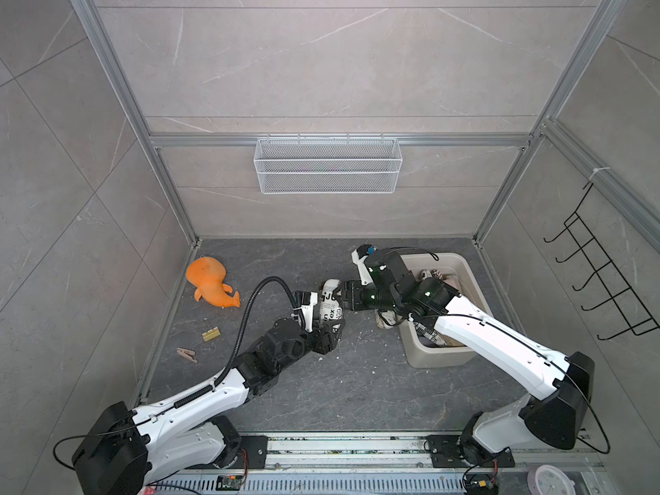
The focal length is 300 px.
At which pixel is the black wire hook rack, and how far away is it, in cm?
(590, 243), 73.6 cm
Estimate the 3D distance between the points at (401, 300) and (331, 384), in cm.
43.2
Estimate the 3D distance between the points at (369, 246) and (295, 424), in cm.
51.5
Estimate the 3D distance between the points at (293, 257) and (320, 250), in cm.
11.4
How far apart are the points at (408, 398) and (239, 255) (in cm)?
77.5
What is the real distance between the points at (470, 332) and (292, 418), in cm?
55.1
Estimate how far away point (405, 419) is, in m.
0.801
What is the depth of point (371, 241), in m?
1.232
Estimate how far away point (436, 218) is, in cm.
118.9
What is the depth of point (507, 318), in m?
1.023
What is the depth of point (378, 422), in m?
0.802
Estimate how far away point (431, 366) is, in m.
0.898
